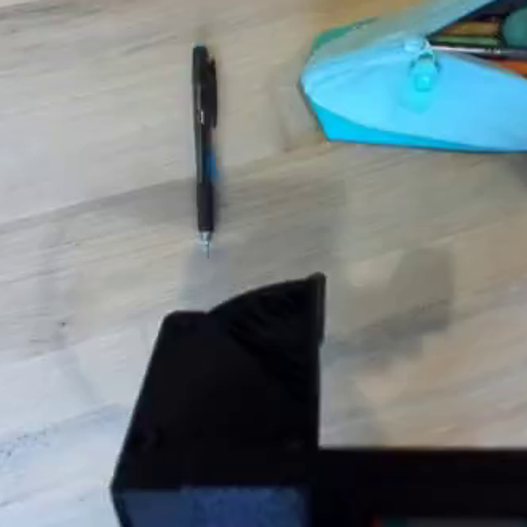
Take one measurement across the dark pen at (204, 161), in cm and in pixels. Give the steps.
Physical size ≈ 13.6 cm
Opposite edges: (204, 47), (204, 245)
Size in the image = 245 - 47 = 198 px
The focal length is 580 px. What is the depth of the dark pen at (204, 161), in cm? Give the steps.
Depth = focal length × physical size / size in the image = 580 × 13.6 / 198 = 39.8 cm
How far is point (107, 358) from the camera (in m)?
0.40
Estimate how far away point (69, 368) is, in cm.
39.5
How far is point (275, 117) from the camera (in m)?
0.42
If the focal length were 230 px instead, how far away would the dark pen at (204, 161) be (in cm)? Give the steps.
Depth = focal length × physical size / size in the image = 230 × 13.6 / 198 = 15.8 cm
